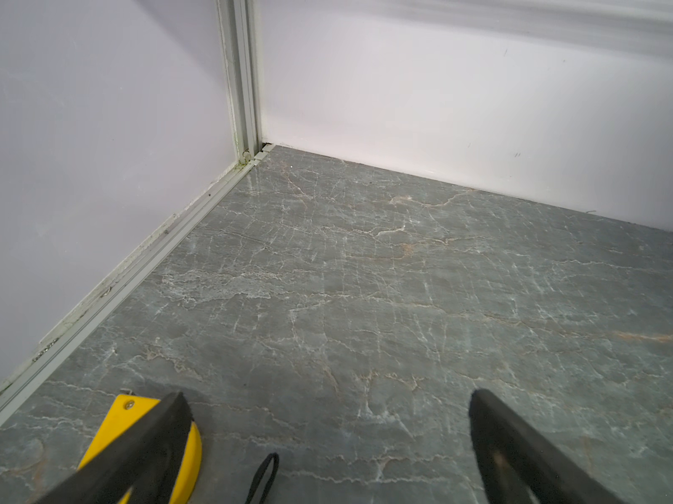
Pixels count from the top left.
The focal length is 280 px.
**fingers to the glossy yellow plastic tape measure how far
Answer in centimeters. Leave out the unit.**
12.9

